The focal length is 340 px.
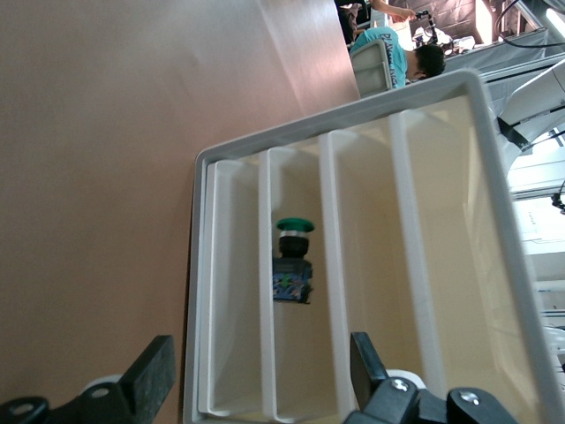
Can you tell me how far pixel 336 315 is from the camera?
0.909 ft

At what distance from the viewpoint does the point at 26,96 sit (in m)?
0.235

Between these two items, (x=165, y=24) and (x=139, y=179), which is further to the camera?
(x=165, y=24)

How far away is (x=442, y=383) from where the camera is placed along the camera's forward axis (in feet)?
0.758

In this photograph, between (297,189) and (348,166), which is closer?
(348,166)

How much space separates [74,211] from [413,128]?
0.296m

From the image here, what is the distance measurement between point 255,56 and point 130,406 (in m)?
0.573

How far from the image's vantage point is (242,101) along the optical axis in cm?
51.4

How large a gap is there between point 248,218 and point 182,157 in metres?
0.102

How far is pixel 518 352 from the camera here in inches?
8.66

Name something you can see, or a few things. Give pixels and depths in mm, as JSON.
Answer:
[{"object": "green-capped button", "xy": [294, 255], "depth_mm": 331}]

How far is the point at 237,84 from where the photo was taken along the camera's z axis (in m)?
0.507

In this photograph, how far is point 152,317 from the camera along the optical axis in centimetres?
30.2

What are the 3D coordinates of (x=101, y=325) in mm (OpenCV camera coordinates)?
(-140, 83, 258)

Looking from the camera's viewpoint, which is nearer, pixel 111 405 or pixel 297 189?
pixel 111 405

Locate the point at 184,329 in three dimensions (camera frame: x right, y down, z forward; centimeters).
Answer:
(-10.0, 11.2, 33.7)

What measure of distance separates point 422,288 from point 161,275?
22.8 cm

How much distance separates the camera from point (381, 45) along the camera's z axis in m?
1.909
